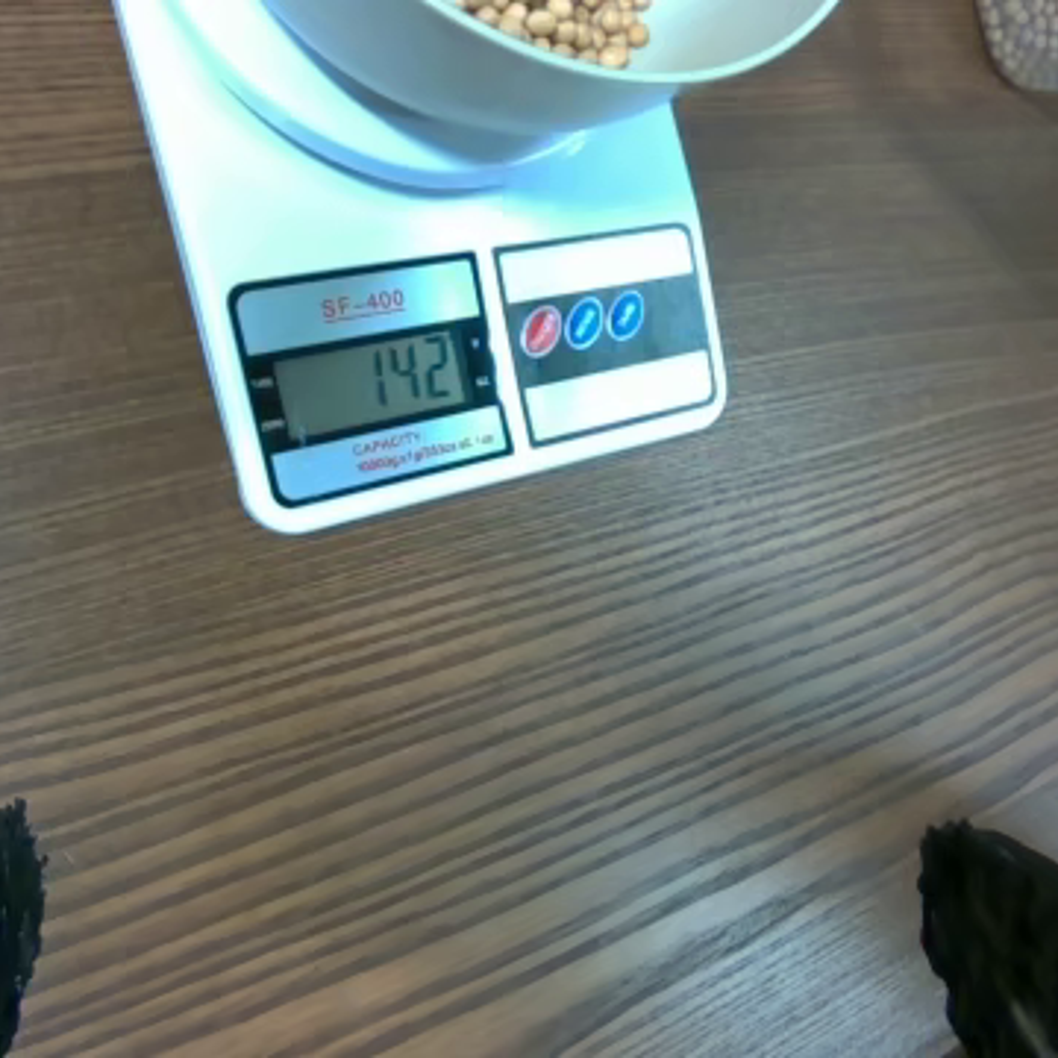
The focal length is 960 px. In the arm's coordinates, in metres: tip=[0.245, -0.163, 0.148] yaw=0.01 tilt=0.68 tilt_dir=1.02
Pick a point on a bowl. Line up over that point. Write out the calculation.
Bowl: at (407, 45)
Spot straight below the gripper: (248, 725)
Gap right in the picture ≈ 0.011 m
Gap up in the picture ≈ 0.137 m
Picture right, in the arm's axes = (cos(yaw), sin(yaw)) = (cos(0.01), sin(0.01)) = (1.000, 0.010)
Picture up, in the arm's axes = (-sin(yaw), cos(yaw)) = (-0.010, 1.000)
Move = gap right × picture right + gap up × picture up = 0.011 × (1.000, 0.010) + 0.137 × (-0.010, 1.000) = (0.010, 0.137) m
Goal = tip + move = (0.245, -0.163) + (0.010, 0.137) = (0.255, -0.026) m
Length of the move = √(0.010² + 0.137²) = 0.137 m
Lined up already (within 0.02 m)? 0.137 ≥ 0.02, so no
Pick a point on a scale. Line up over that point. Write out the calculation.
Scale: at (454, 283)
Spot straight below the gripper: (248, 725)
Gap right in the picture ≈ 0.045 m
Gap up in the picture ≈ 0.116 m
Picture right, in the arm's axes = (cos(yaw), sin(yaw)) = (cos(0.01), sin(0.01)) = (1.000, 0.010)
Picture up, in the arm's axes = (-sin(yaw), cos(yaw)) = (-0.010, 1.000)
Move = gap right × picture right + gap up × picture up = 0.045 × (1.000, 0.010) + 0.116 × (-0.010, 1.000) = (0.044, 0.116) m
Goal = tip + move = (0.245, -0.163) + (0.044, 0.116) = (0.289, -0.047) m
Length of the move = √(0.044² + 0.116²) = 0.124 m
Lined up already (within 0.02 m)? 0.124 ≥ 0.02, so no
